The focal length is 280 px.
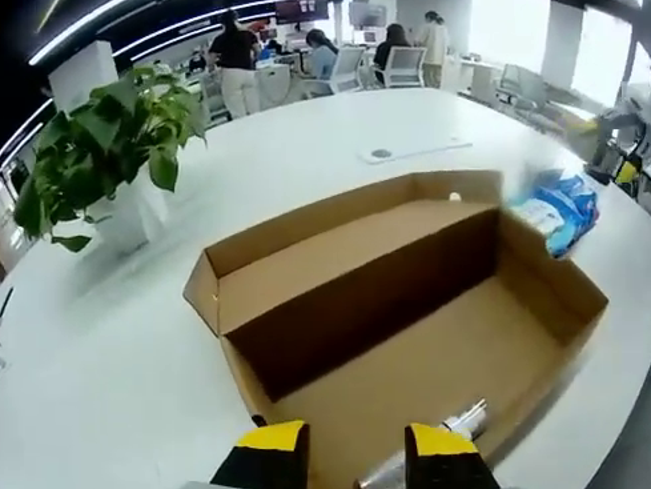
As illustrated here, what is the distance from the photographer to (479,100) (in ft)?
12.08

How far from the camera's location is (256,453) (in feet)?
0.23

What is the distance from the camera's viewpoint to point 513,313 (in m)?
0.25

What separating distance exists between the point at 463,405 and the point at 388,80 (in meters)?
3.12

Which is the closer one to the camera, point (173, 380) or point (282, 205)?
point (173, 380)

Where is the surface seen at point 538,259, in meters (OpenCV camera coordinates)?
(0.213, 0.005, 0.224)

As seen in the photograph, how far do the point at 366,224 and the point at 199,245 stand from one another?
25.0cm

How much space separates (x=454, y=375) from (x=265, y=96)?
9.781ft

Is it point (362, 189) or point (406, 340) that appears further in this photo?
point (362, 189)

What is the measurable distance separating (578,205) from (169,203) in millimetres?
760

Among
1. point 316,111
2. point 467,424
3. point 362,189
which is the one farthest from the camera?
point 316,111

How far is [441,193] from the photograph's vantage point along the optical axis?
1.123ft

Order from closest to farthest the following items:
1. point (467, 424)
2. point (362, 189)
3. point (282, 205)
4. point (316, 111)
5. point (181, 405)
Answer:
point (467, 424) → point (181, 405) → point (362, 189) → point (282, 205) → point (316, 111)

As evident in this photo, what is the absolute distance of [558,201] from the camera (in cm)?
33.2

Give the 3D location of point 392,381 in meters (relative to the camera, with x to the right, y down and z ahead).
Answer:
(0.057, 0.118, 0.218)

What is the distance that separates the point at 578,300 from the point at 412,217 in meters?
0.20

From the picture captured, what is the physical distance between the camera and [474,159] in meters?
0.52

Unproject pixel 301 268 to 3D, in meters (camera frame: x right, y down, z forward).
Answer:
(-0.021, 0.021, 0.244)

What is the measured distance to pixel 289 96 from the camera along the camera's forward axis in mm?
2706

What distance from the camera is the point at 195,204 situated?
48.9 cm

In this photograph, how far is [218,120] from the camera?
2614 millimetres

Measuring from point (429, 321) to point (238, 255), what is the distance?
0.22 m
